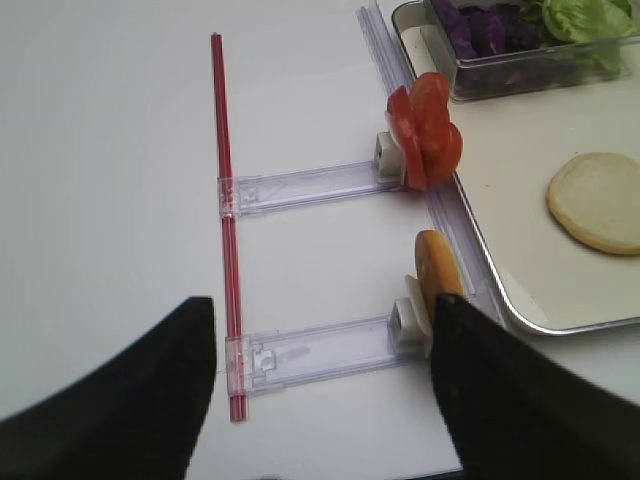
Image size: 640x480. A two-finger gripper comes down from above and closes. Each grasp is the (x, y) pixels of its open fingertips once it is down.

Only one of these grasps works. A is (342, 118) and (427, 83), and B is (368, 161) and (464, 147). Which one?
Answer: B

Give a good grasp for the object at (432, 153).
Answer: [[362, 150], [463, 139]]

